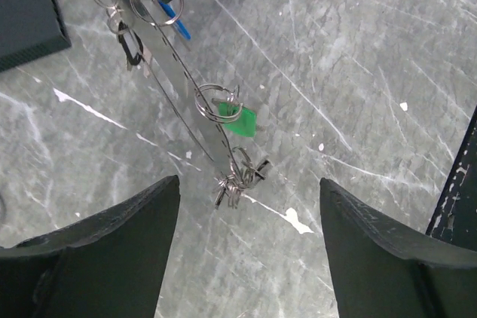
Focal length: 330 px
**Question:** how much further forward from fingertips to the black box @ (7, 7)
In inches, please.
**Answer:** Something like 10.6 inches.

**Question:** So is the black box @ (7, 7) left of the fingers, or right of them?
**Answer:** Left, no doubt.

